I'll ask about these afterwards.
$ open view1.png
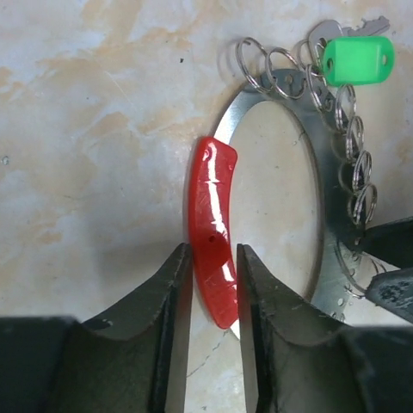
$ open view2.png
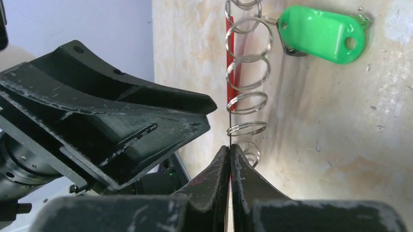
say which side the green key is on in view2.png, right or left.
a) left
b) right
b
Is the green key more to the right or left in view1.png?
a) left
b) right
b
